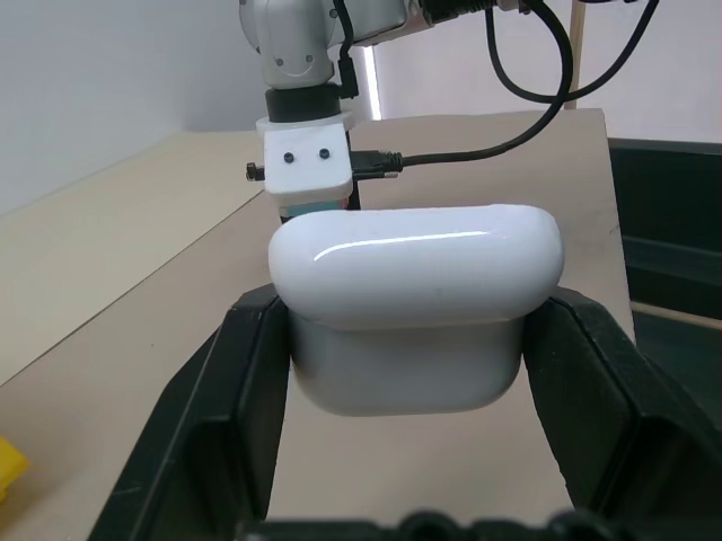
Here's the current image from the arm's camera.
The estimated depth of the spot at pixel (487, 258) from the camera is 7 cm.
The depth of the white case at (416, 304) is 7 cm.
Given the spot at pixel (292, 236) and the spot at pixel (394, 162), the farther one from the lens is the spot at pixel (394, 162).
Measured from the camera, the spot at pixel (560, 373) is 8 cm away.
The 3D distance between the white case at (416, 304) and the spot at pixel (313, 311) comes to 2 cm.
The camera depth at the spot at pixel (313, 311) is 8 cm.
